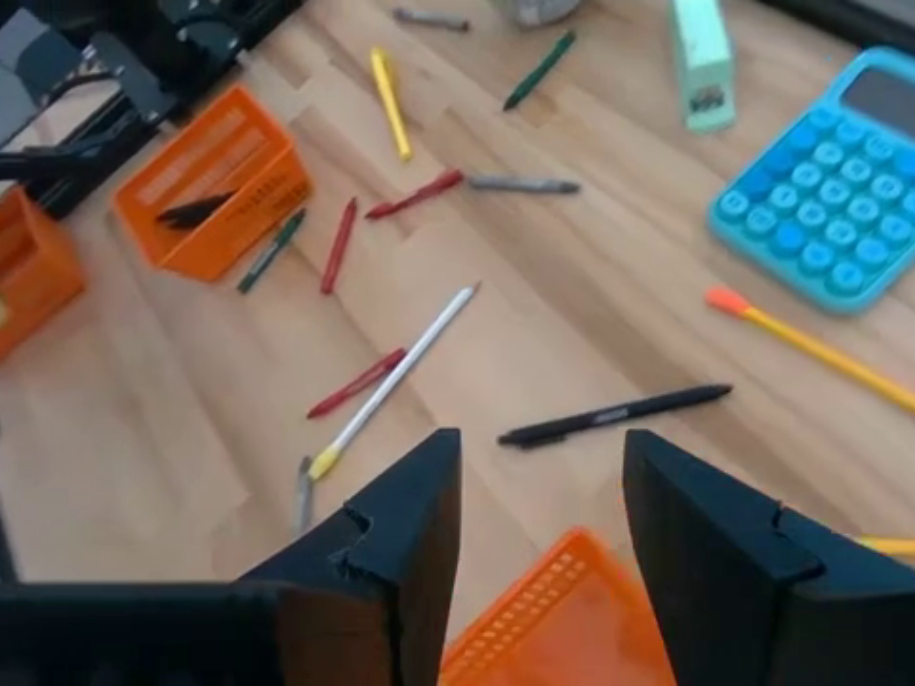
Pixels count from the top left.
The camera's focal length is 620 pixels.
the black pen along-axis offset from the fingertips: 248mm
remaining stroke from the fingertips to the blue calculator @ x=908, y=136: 293mm
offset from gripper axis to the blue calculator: right: 241mm, then up: 46mm
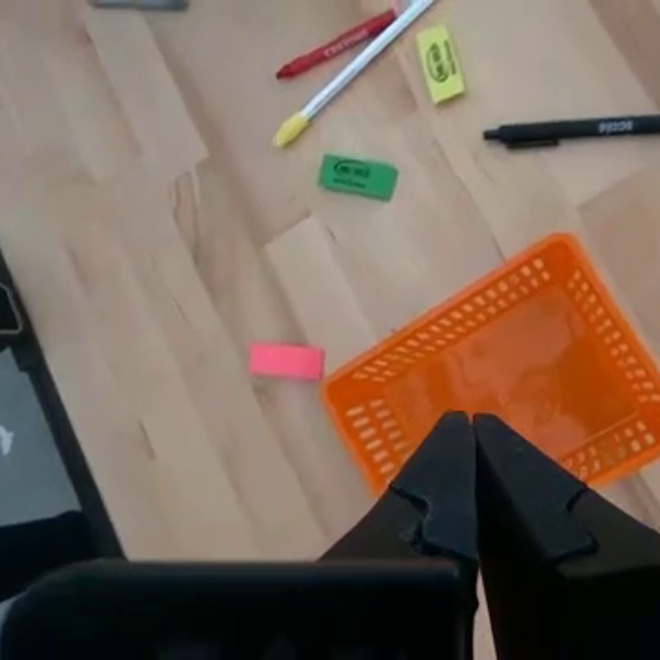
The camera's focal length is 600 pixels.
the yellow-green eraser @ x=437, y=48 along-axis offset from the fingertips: 299mm
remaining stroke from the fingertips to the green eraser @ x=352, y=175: 287mm
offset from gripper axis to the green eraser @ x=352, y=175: left: 51mm, then up: 19mm
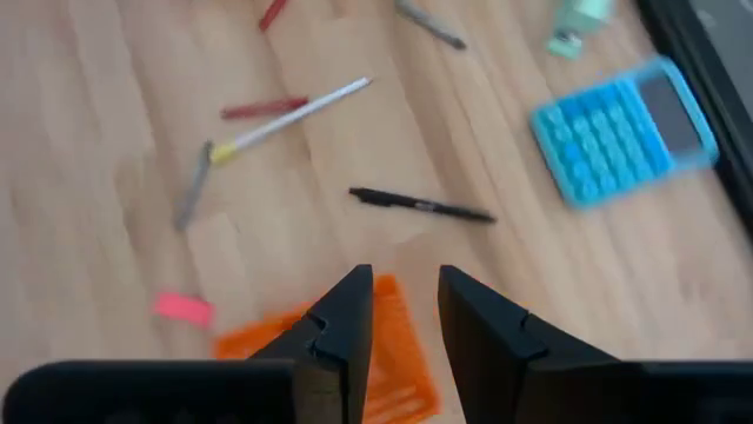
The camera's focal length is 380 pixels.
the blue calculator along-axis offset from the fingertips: 275mm
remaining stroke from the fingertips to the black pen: 251mm
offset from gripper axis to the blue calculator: right: 233mm, then up: 1mm
